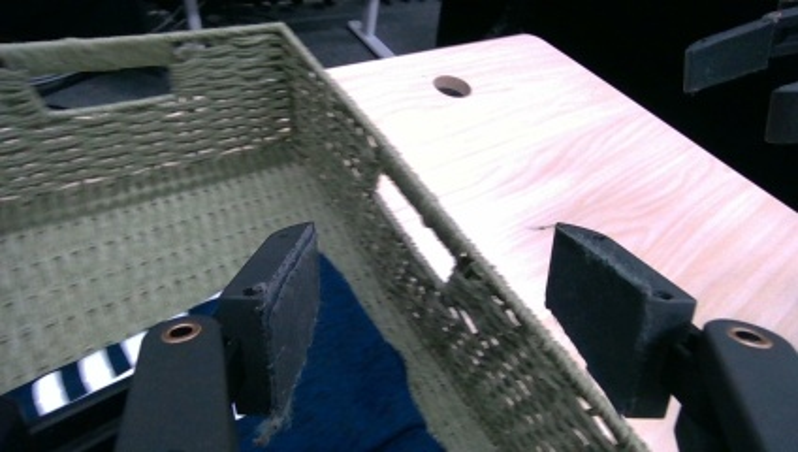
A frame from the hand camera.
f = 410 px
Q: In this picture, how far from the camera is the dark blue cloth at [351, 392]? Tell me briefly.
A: It's roughly 24.4 centimetres from the lens.
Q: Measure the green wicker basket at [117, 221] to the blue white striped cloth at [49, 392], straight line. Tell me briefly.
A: Just about 12.7 centimetres.
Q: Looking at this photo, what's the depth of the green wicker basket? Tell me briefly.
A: Roughly 30.8 centimetres from the viewpoint.
